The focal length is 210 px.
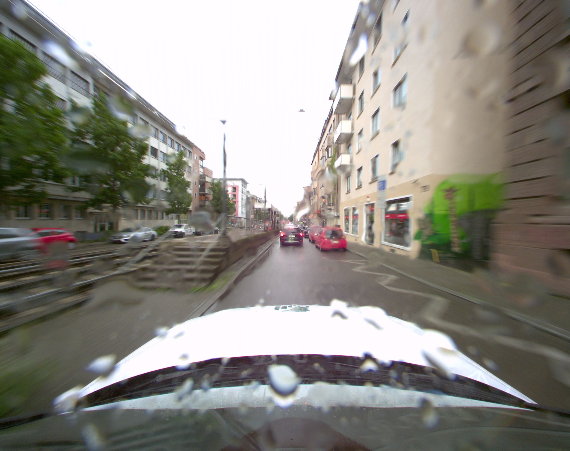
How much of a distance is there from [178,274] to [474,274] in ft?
28.0

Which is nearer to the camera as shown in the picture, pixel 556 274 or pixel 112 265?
pixel 556 274

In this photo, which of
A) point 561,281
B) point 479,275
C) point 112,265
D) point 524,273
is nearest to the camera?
point 561,281

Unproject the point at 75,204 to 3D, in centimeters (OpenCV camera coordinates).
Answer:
(-2108, -194, 2102)

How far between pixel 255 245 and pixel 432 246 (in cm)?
891

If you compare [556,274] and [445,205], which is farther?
[445,205]

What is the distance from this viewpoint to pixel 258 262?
9.10m

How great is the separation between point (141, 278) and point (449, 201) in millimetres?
10914

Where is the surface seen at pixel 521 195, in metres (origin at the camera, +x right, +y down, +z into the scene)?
(5.56, -0.68, 5.09)

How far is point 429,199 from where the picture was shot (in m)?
8.60

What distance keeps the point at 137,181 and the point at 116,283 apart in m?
16.5

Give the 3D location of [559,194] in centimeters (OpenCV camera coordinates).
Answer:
(565, -61, 446)

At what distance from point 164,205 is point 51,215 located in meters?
16.1

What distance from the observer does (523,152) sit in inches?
199

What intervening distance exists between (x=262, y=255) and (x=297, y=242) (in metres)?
4.68

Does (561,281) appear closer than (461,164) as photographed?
Yes

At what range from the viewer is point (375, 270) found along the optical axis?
7.47 m

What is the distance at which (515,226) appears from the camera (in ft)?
17.0

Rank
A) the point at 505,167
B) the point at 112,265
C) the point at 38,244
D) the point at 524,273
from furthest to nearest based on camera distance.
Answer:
the point at 38,244
the point at 112,265
the point at 505,167
the point at 524,273

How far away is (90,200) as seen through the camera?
18934 millimetres

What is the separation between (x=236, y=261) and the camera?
8.34 m

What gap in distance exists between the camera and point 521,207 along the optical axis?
5080mm

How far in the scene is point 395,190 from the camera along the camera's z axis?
11350mm
